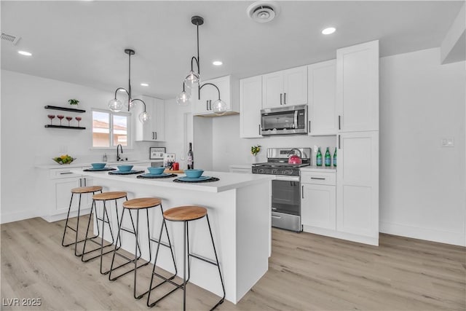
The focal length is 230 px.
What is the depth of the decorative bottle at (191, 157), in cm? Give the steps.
Edges: (191, 142), (190, 168)
Physical size ≈ 29.2 cm
Apparent size = sqrt((191 - 190)^2 + (168 - 142)^2) = 26 px
Depth = focal length * physical size / apparent size = 230 * 29.2 / 26 = 258.3 cm
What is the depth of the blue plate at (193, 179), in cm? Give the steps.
Edges: (175, 179), (211, 178)
Physical size ≈ 28.8 cm
Apparent size = sqrt((211 - 175)^2 + (179 - 178)^2) = 36 px
Depth = focal length * physical size / apparent size = 230 * 28.8 / 36 = 184.0 cm
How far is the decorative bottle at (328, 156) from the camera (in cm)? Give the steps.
Edges: (328, 147), (328, 166)
Physical size ≈ 30.8 cm
Apparent size = 166 - 147 = 19 px
Depth = focal length * physical size / apparent size = 230 * 30.8 / 19 = 372.8 cm
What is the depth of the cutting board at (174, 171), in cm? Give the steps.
Edges: (164, 171), (184, 172)
Physical size ≈ 22.1 cm
Apparent size = sqrt((184 - 164)^2 + (172 - 171)^2) = 20 px
Depth = focal length * physical size / apparent size = 230 * 22.1 / 20 = 254.2 cm
